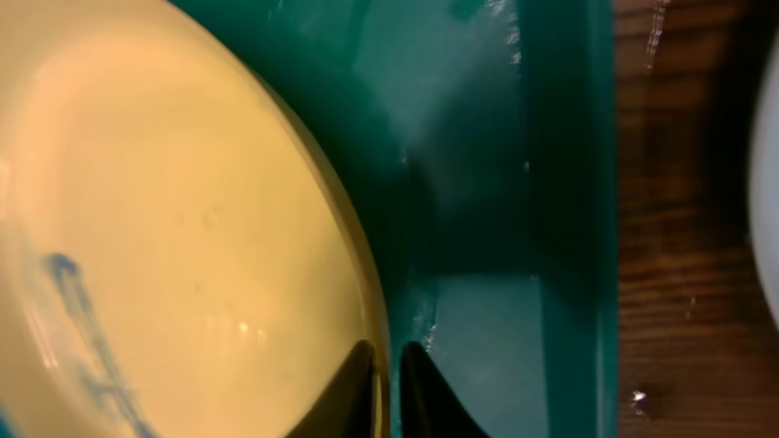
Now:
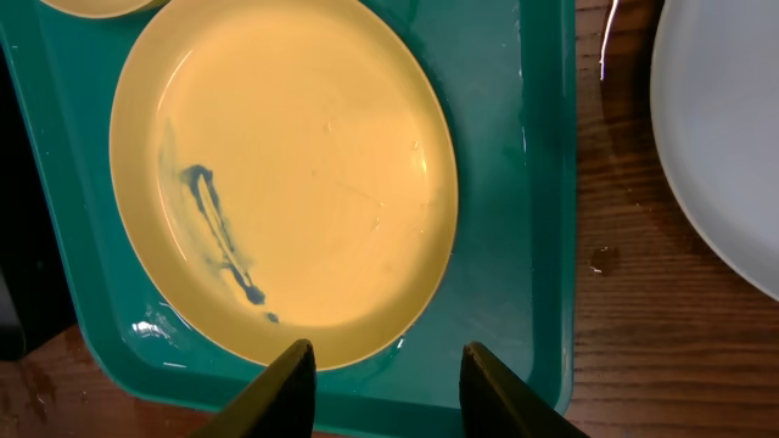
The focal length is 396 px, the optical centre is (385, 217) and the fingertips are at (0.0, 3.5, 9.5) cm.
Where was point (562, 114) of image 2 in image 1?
[598, 228]
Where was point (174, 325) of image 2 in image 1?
out of view
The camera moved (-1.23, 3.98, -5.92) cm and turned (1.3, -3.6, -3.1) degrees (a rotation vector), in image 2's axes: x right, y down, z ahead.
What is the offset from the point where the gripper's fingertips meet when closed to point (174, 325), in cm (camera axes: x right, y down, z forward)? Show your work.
In image 1: out of view, so can't triangulate
Depth ≈ 25.2 cm
Right of the camera ≈ -13.6 cm
Down from the camera ≈ 6.9 cm
Offset = (right, down, depth) − fingertips = (-13.6, 6.9, 25.2) − (0.0, 3.5, 9.5) = (-13.6, 3.4, 15.7) cm
Between the fingers? no
